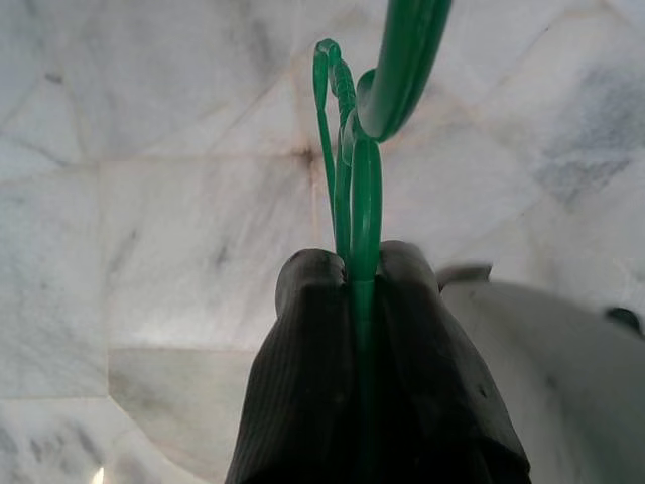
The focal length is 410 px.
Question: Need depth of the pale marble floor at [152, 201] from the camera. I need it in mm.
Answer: Somewhere near 662 mm.

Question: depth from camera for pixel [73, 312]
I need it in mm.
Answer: 684 mm from the camera.

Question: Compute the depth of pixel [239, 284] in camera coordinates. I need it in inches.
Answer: 26.0 in or so.

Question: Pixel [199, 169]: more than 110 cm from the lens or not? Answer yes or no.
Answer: No

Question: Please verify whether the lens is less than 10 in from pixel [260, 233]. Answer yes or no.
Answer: No

